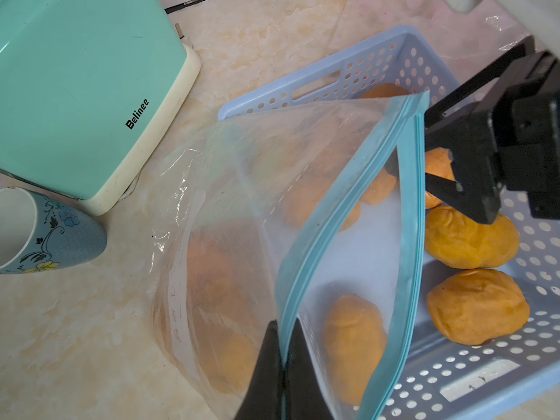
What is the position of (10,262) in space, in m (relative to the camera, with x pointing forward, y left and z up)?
(0.223, 0.253, -0.046)

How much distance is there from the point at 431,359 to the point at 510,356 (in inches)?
2.59

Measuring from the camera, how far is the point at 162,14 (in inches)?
11.25

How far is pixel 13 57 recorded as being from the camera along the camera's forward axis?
0.189m

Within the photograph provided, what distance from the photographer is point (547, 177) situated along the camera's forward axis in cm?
11.3

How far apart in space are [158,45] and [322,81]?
0.707 ft

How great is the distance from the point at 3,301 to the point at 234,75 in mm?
440

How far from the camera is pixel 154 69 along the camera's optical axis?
0.301 metres

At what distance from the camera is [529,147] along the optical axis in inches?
4.40

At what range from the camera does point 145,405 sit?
276 millimetres

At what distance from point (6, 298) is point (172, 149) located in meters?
0.286

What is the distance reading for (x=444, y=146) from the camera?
0.454 ft

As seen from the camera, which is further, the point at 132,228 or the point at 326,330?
the point at 132,228

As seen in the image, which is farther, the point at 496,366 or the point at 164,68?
the point at 164,68

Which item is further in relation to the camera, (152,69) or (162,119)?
(162,119)

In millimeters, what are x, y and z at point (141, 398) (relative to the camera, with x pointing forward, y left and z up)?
(279, 159, -204)

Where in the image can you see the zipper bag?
(232, 217)

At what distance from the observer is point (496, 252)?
23.7 centimetres
